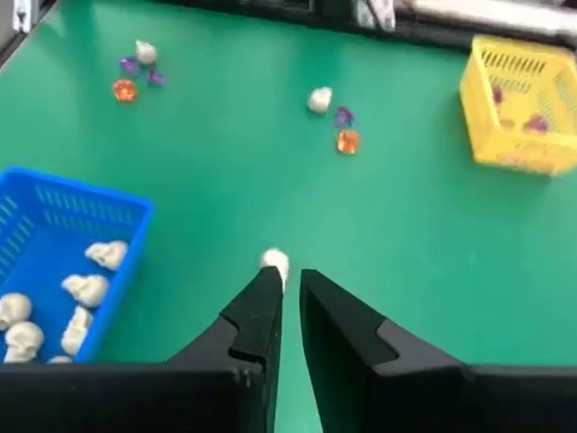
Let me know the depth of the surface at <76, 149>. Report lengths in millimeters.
About 349 mm
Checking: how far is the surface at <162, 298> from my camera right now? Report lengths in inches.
About 11.3 in
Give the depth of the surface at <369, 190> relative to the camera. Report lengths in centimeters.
About 37.9 cm
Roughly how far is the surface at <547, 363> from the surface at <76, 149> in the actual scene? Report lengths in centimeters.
About 43.4 cm
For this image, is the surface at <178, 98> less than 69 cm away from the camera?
Yes
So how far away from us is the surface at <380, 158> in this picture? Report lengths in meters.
About 0.405 m
